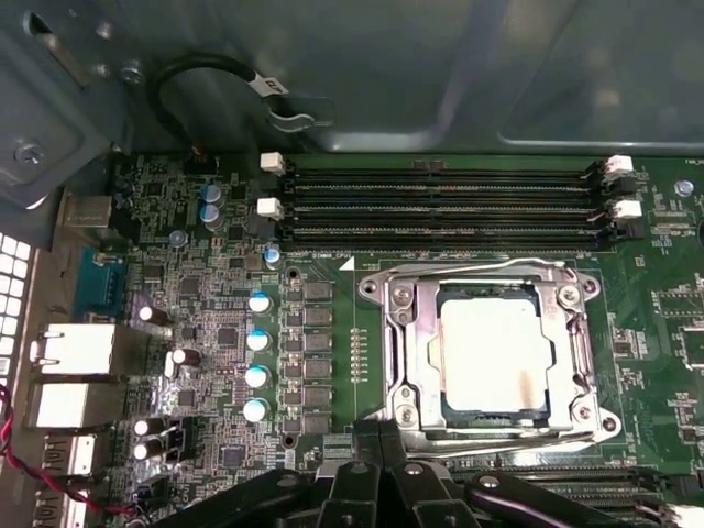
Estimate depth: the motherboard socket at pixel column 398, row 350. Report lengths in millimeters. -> about 172 millimeters
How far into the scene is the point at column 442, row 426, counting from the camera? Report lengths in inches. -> about 6.5 inches
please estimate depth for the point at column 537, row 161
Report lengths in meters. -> about 0.199 meters
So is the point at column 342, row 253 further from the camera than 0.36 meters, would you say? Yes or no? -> no
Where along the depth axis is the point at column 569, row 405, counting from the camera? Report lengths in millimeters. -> about 167 millimeters
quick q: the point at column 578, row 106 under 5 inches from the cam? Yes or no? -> no
